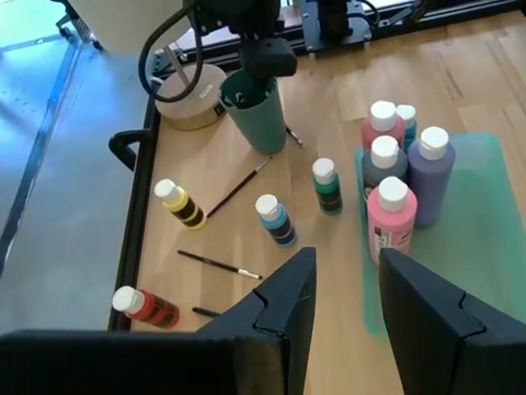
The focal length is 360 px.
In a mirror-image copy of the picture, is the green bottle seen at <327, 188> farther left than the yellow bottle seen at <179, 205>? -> yes
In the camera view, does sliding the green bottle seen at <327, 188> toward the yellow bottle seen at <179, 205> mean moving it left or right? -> left
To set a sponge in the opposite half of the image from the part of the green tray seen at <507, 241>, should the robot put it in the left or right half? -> left
